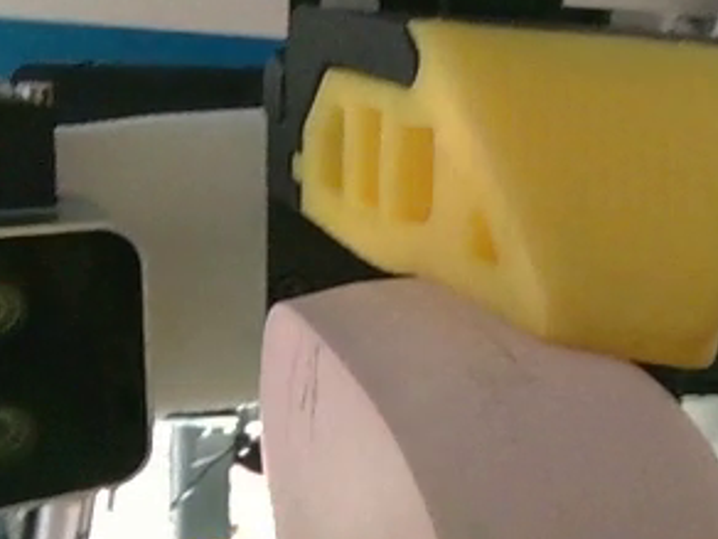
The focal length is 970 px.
Estimate the camera's range to the surface at (478, 102). Answer in centimetres.
Roughly 8.4 cm.
Estimate the camera's range to the surface at (635, 313). Answer in centimetres.
Roughly 8.2 cm.
Estimate the camera's range to the surface at (84, 244). Answer in centimetres.
Roughly 15.0 cm.
Estimate the camera's range to the surface at (20, 316). Answer in centimetres.
Roughly 14.7 cm.
Estimate the camera's range to the surface at (256, 249). Answer in centimetres.
Roughly 17.3 cm.
